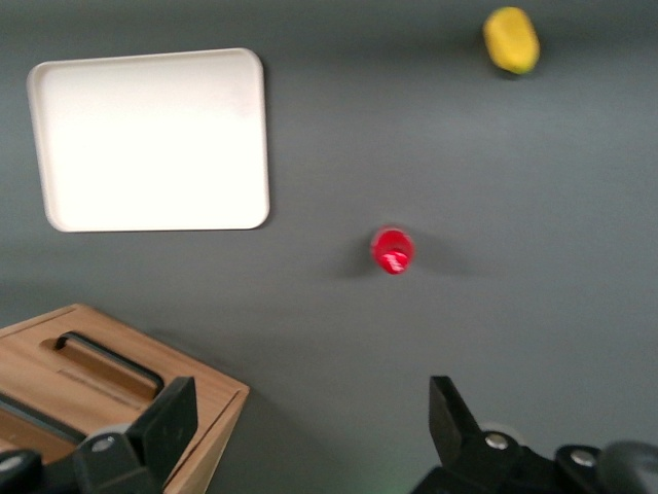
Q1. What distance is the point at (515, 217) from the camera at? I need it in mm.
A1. 589 mm

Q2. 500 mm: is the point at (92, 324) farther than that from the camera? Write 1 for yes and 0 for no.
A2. 1

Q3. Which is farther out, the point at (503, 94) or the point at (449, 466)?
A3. the point at (503, 94)

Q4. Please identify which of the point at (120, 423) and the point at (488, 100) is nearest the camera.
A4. the point at (120, 423)

